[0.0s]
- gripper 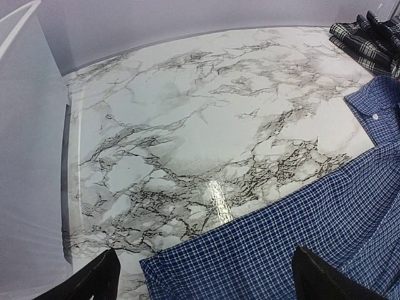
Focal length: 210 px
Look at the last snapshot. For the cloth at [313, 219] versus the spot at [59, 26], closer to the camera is the cloth at [313, 219].
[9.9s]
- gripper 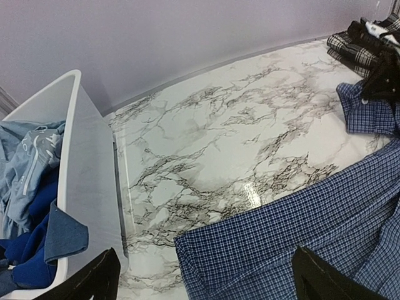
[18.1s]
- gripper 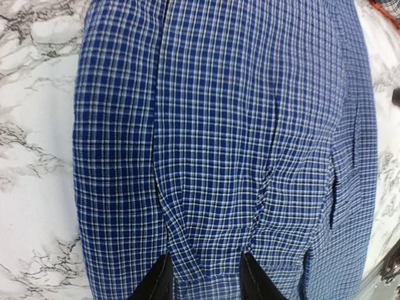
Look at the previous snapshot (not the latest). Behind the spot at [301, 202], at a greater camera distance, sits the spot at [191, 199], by 59 millimetres.
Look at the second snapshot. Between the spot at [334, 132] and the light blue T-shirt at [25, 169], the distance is 525 millimetres.
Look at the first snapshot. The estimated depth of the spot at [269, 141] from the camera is 254 millimetres.
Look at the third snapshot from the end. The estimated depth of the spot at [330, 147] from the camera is 250 millimetres.
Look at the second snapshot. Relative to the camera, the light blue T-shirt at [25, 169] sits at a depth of 247 millimetres.
